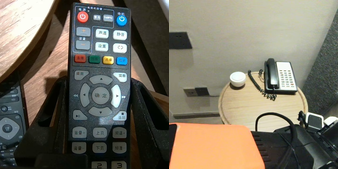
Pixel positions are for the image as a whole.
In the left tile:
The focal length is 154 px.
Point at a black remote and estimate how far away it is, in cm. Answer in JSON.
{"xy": [100, 47], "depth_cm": 9.1}
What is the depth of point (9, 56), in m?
0.119
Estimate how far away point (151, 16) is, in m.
0.439
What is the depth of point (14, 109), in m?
0.209
